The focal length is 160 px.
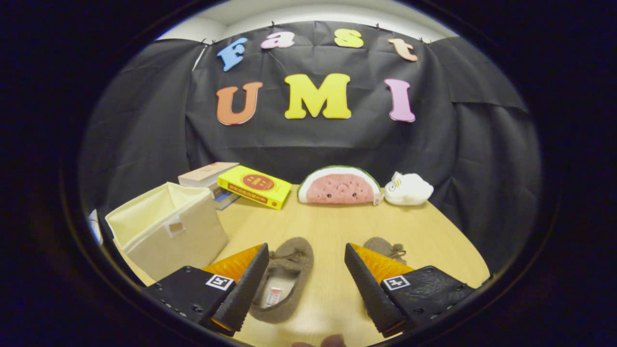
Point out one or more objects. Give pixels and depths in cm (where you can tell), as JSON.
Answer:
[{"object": "cream fabric storage box", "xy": [168, 229]}, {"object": "yellow book", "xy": [255, 187], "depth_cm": 52.2}, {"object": "white plush", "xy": [409, 189], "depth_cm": 46.9}, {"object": "watermelon plush", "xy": [339, 185], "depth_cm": 51.4}, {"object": "wooden table", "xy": [332, 221], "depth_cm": 44.3}, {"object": "brown fuzzy shoe", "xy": [284, 282], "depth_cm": 21.7}]

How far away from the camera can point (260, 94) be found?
2.348ft

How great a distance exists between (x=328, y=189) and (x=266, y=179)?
0.258m

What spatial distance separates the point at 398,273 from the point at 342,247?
0.924ft

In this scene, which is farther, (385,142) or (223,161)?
(223,161)

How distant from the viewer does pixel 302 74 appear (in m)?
0.663

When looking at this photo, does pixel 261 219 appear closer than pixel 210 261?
No

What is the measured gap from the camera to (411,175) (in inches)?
19.85

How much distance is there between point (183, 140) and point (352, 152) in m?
1.093

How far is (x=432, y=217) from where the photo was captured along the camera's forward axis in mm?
411

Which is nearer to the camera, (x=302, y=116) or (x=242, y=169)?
(x=242, y=169)

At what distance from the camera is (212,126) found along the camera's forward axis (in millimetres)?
770

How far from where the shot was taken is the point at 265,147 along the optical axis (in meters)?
0.796

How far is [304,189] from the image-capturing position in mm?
539

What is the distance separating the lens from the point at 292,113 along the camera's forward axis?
0.738 m

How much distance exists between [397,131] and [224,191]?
880 mm

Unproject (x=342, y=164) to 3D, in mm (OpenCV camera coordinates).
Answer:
(152, -70, 794)

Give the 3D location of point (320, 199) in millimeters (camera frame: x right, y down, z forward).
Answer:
(25, 94, 532)
